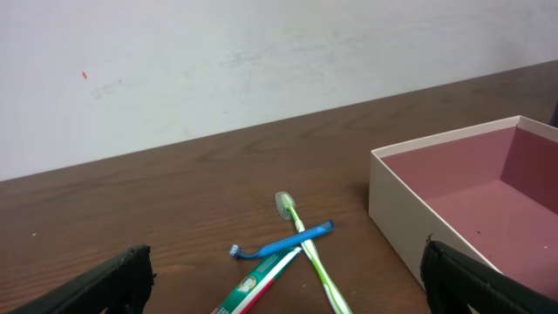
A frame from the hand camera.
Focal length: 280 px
Q: Say the depth of the toothbrush seen at (293, 240).
A: about 31.2 cm
Q: Side of the toothbrush seen at (293, 240) with respect to the end effector: left or right?
A: right
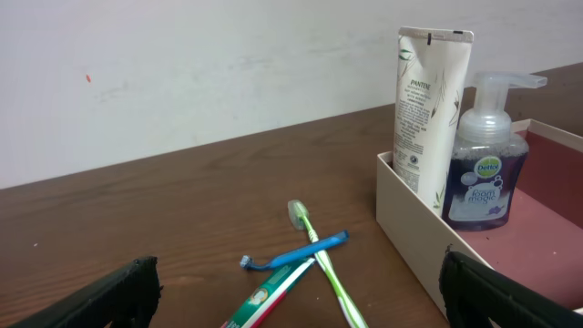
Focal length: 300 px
Q: Say the depth of the toothbrush seen at (306, 251).
A: about 31.3 cm
Q: Side of the toothbrush seen at (306, 251) with respect to the end effector: left or right?
A: right
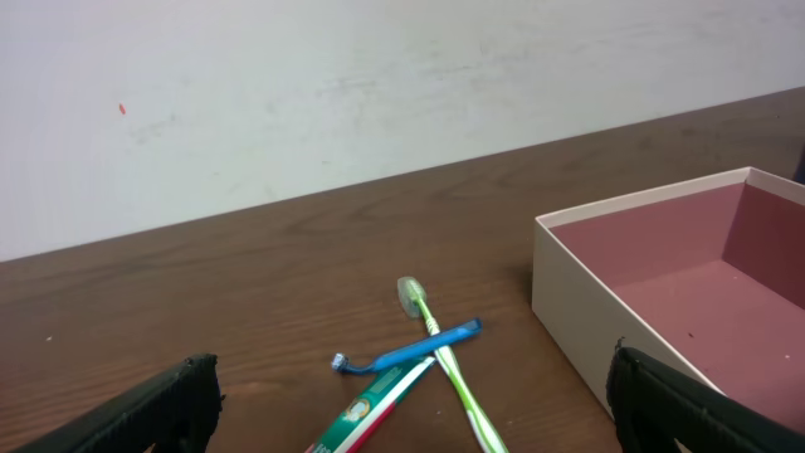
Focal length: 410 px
Q: Say the depth of the toothbrush seen at (409, 288).
A: about 37.0 cm
